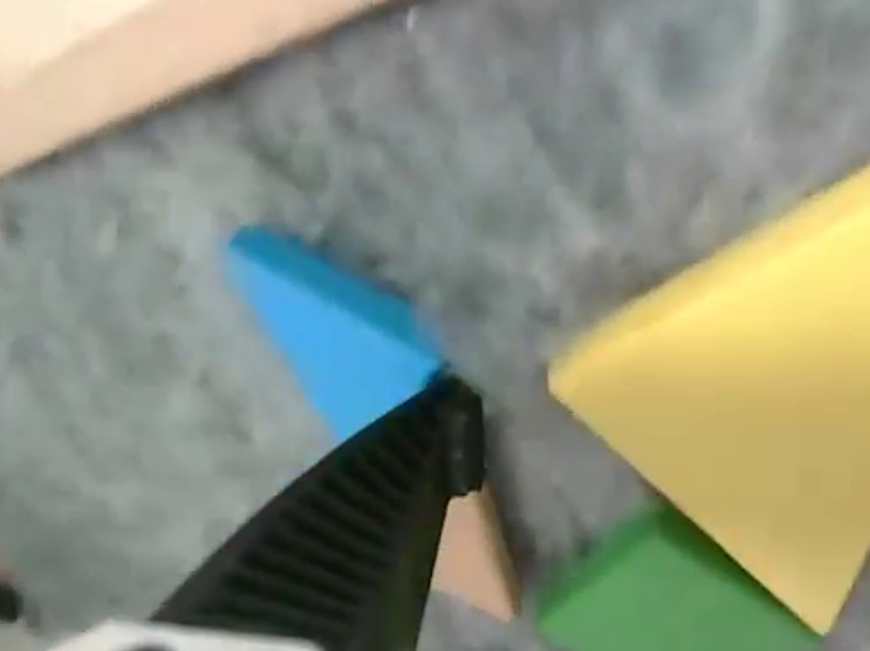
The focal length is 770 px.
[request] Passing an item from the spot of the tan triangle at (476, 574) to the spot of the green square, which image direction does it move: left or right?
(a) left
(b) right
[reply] (b)
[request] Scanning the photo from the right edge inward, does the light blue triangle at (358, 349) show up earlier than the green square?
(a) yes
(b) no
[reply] (b)
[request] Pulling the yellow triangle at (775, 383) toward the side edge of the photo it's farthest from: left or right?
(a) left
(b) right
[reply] (a)
